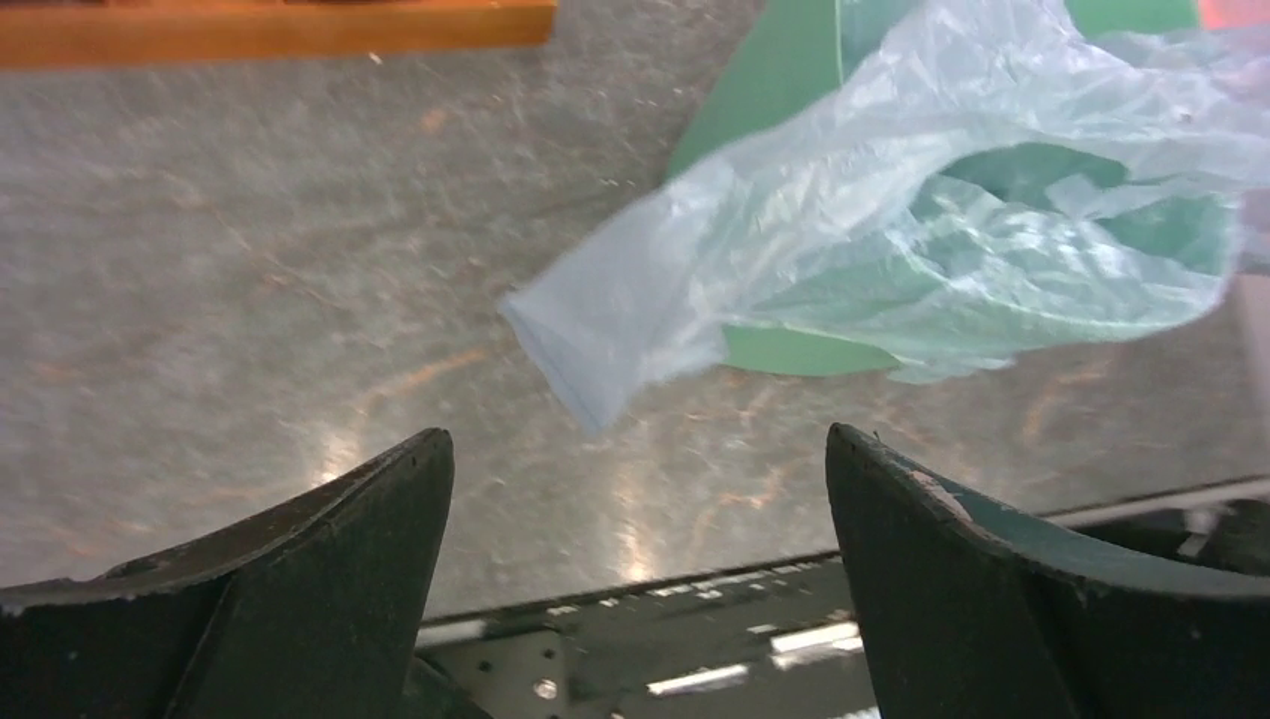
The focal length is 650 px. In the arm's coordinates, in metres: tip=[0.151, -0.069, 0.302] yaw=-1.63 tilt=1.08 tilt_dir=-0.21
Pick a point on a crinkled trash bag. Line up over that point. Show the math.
Crinkled trash bag: pixel (981, 213)
Spot straight below the gripper: (519, 466)
Gap right in the picture ≈ 0.171 m
Gap up in the picture ≈ 0.101 m
Picture right, in the arm's axes = (cos(yaw), sin(yaw)) = (cos(-1.63), sin(-1.63)) = (-0.059, -0.998)
Picture up, in the arm's axes = (-sin(yaw), cos(yaw)) = (0.998, -0.059)
Move = gap right * picture right + gap up * picture up = 0.171 * (-0.059, -0.998) + 0.101 * (0.998, -0.059) = (0.091, -0.177) m
Goal = tip + move = (0.151, -0.069) + (0.091, -0.177) = (0.242, -0.246) m
Distance to move = sqrt(0.091^2 + (-0.177)^2) = 0.199 m
Lined up before the move (within 0.02 m)? 0.199 >= 0.02, so no
